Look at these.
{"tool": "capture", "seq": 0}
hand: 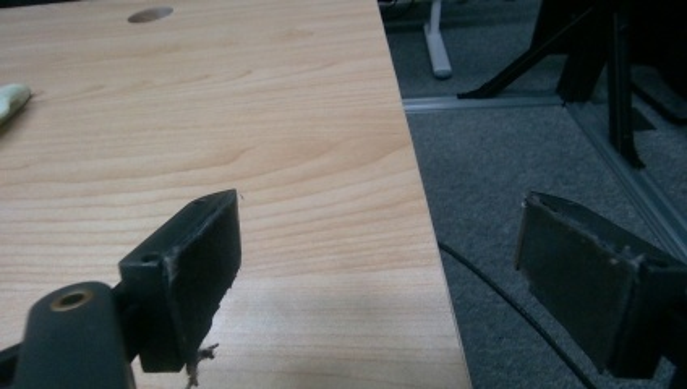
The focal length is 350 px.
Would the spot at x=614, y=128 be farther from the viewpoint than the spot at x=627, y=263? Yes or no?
Yes

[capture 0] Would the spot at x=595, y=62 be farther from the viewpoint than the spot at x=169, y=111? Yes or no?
Yes

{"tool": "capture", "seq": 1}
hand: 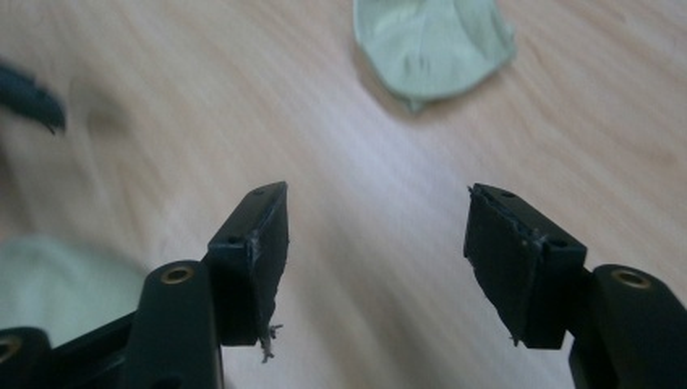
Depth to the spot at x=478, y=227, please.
93 mm from the camera.

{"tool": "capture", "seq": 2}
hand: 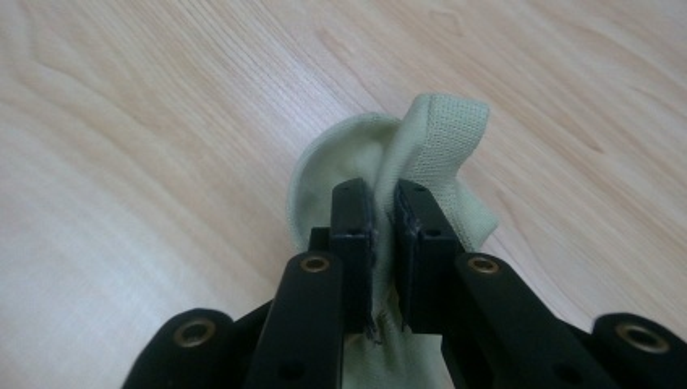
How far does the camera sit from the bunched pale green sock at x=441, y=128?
I'd say 107 mm.

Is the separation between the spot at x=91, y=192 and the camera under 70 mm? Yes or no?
No

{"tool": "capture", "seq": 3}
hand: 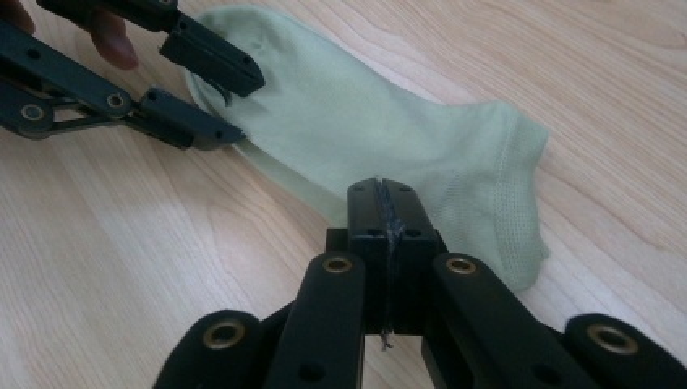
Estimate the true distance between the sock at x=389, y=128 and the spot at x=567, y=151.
Best guess: 82 mm.

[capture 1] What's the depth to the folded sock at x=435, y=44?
185 mm or so.

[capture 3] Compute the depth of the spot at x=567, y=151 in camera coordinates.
It's 159 mm away.

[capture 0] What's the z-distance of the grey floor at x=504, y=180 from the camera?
The grey floor at x=504, y=180 sits about 1056 mm away.

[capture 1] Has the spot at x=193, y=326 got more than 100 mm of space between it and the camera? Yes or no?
No

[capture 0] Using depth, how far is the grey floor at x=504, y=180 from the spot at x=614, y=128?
Looks like 394 mm.

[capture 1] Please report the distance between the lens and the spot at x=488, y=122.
It's 184 mm away.

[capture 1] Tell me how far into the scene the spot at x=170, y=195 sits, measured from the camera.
172 mm or so.

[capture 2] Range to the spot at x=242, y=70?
The camera is 165 mm from the spot at x=242, y=70.

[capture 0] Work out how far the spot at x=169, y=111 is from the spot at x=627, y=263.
Straight line: 256 mm.

